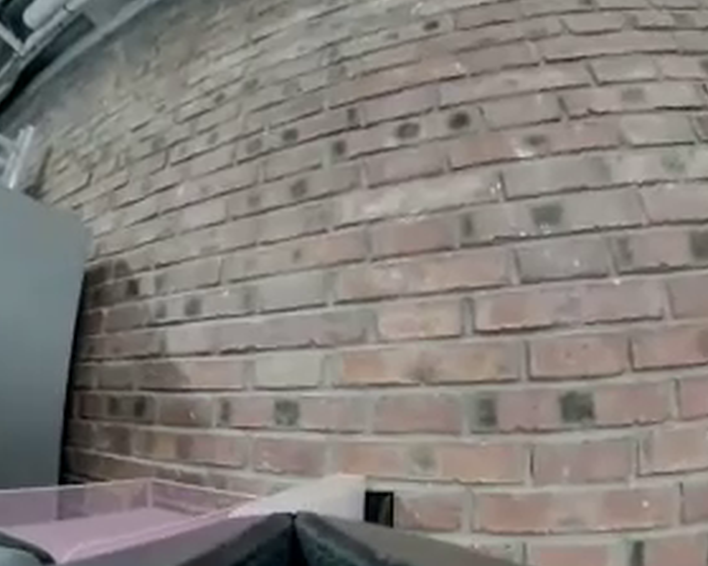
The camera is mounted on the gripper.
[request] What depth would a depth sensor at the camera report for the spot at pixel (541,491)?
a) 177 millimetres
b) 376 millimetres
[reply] b)
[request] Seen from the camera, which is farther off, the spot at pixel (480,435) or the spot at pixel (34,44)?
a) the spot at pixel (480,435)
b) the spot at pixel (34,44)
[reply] b)
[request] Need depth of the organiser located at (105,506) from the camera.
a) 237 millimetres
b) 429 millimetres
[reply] b)
